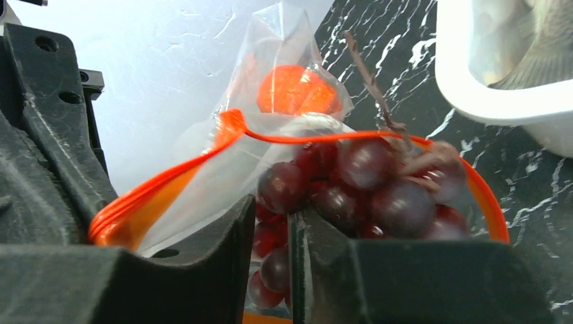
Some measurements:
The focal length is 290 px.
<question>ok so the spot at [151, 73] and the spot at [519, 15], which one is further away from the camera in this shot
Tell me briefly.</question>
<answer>the spot at [151, 73]</answer>
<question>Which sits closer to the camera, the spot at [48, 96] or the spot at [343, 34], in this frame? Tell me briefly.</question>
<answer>Should be the spot at [48, 96].</answer>
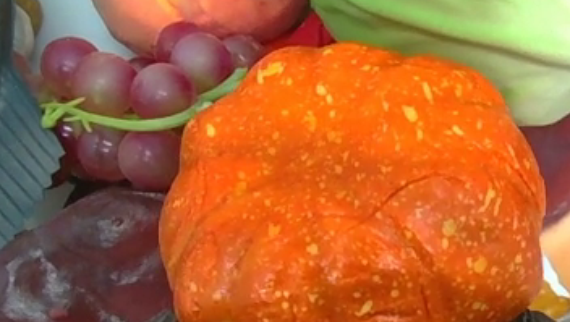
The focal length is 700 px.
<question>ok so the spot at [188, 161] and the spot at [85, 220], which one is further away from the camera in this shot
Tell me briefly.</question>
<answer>the spot at [85, 220]</answer>
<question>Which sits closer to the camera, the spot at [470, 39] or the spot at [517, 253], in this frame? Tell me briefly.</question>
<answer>Should be the spot at [517, 253].</answer>
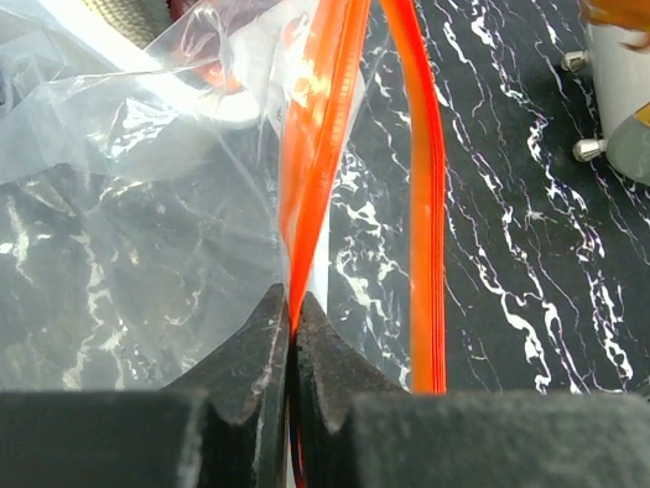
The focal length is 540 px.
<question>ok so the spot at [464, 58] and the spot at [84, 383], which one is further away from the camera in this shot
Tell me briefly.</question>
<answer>the spot at [464, 58]</answer>
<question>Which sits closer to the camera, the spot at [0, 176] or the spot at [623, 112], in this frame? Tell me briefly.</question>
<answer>Should be the spot at [0, 176].</answer>
